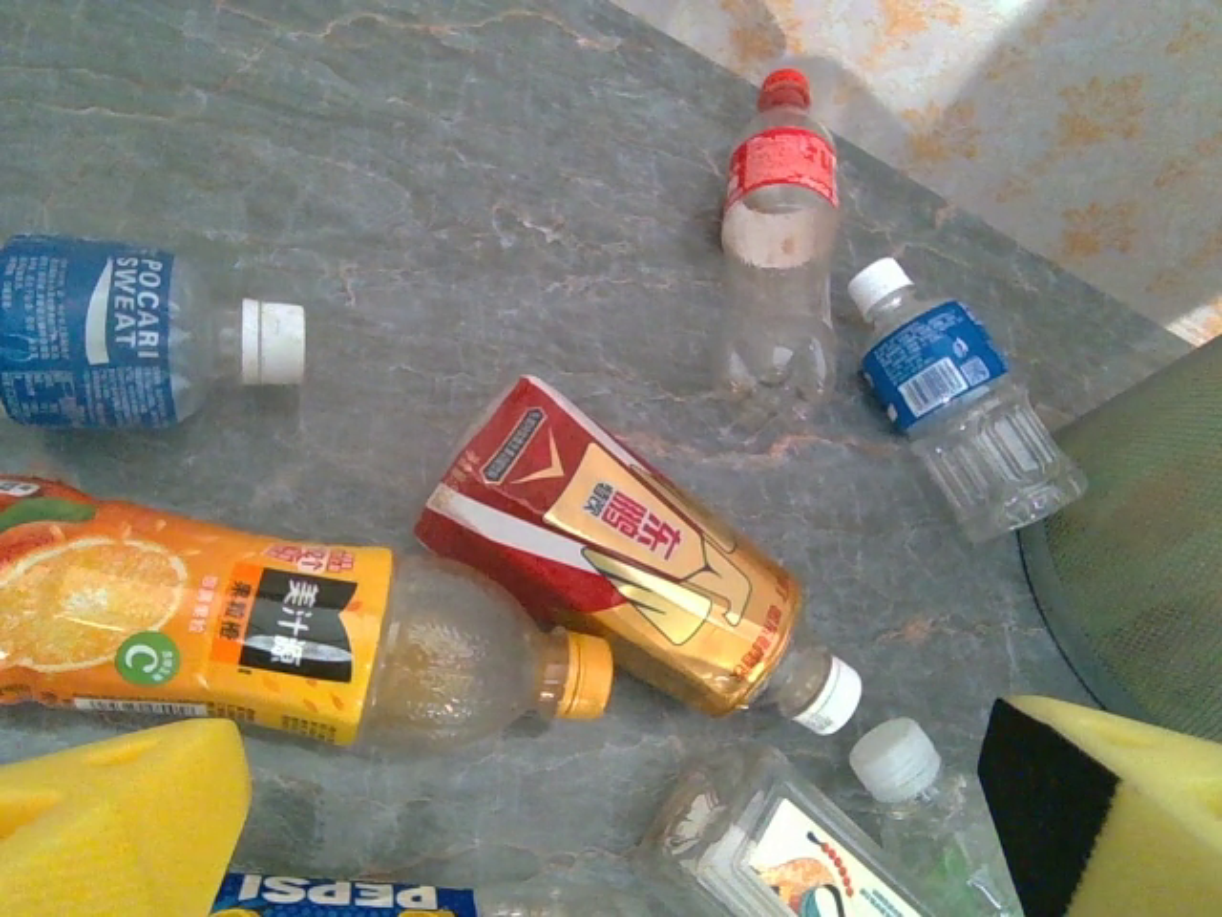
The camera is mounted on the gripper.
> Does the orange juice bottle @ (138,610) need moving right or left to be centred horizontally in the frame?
right
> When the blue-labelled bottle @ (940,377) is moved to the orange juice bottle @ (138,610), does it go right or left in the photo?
left
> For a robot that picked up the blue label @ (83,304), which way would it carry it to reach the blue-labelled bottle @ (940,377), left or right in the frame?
right
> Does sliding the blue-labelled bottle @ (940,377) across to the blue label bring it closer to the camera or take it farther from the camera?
closer
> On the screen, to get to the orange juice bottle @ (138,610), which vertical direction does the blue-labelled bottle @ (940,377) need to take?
down
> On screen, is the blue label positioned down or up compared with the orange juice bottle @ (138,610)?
up
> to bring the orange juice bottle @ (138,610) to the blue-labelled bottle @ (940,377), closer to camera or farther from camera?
farther
